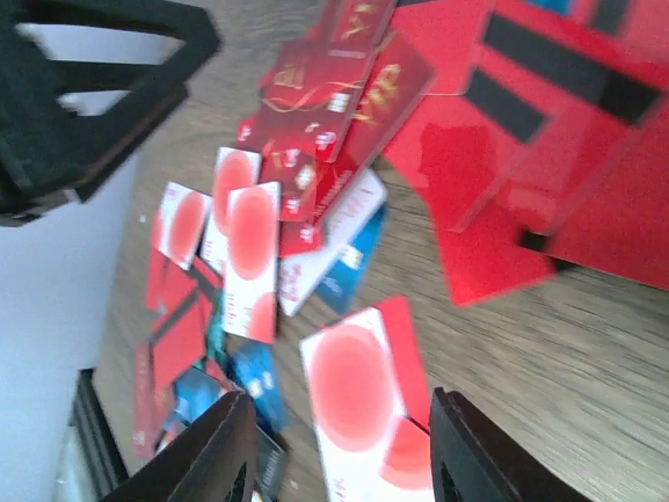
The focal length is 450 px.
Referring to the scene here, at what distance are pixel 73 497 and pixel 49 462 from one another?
0.306 ft

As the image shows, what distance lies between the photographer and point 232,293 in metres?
0.269

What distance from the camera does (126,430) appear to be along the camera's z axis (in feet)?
1.311

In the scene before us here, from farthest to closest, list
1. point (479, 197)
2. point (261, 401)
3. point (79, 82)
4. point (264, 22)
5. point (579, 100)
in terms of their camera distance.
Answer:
point (264, 22) → point (261, 401) → point (79, 82) → point (479, 197) → point (579, 100)

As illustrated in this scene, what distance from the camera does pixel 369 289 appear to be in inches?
7.53

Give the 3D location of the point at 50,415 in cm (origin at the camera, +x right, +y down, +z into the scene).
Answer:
(-35.3, 20.5, 55.5)

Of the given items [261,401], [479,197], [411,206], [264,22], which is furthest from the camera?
[264,22]

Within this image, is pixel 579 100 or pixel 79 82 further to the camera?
pixel 79 82

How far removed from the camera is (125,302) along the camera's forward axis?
437 mm

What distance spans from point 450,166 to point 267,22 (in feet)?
0.596

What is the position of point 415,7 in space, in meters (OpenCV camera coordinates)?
(0.033, -0.099, 0.183)

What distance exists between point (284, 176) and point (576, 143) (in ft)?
0.474

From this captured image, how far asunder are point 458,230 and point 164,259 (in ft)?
0.893

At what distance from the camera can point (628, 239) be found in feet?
0.391

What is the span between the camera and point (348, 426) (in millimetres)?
192

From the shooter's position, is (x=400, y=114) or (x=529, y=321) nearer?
(x=529, y=321)

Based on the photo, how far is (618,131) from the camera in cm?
12.3

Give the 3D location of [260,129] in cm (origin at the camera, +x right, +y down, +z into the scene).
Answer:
(-4.3, -7.0, 26.2)

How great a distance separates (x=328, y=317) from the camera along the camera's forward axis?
0.209m

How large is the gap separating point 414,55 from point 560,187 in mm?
83

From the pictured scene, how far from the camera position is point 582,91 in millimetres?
131

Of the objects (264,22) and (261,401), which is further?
(264,22)

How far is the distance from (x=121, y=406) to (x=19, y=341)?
0.182 m
